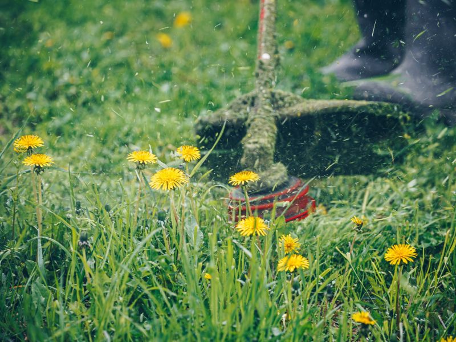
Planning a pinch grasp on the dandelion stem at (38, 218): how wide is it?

0.4 centimeters

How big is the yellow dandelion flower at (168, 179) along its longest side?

4.2 centimeters

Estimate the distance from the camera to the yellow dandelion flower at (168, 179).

66.8 centimeters

